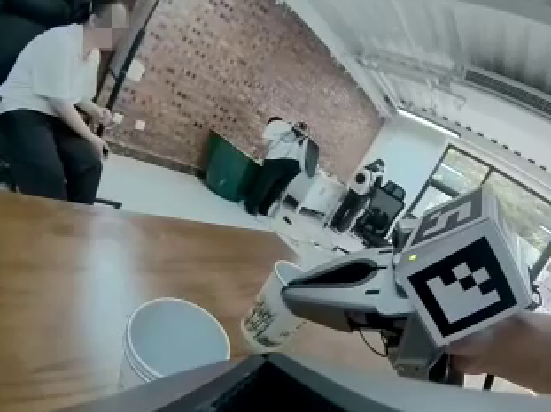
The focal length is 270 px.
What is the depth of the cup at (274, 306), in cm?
27.5
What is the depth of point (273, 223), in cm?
324.9
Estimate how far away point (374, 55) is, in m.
3.547
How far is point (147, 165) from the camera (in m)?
2.792
